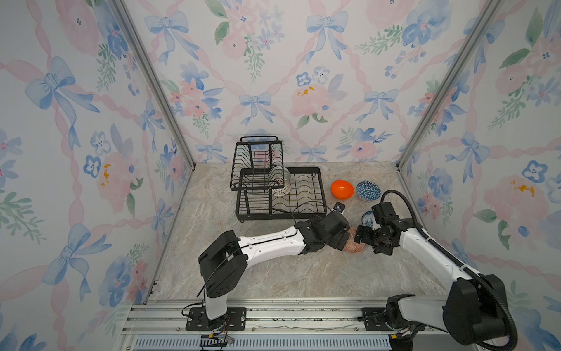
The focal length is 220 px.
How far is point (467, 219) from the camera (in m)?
0.817
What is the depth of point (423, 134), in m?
1.060
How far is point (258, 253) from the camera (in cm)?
48.5
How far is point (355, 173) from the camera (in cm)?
119.1
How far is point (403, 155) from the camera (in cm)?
118.9
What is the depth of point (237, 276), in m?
0.459
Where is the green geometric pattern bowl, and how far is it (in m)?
(285, 173), 1.096 m
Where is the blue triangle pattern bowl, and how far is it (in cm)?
(366, 190), 109.3 cm
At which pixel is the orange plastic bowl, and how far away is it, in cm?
(340, 189), 108.0 cm
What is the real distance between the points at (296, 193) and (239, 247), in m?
0.629
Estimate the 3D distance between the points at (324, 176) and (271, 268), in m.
0.556
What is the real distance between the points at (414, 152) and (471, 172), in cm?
36.8
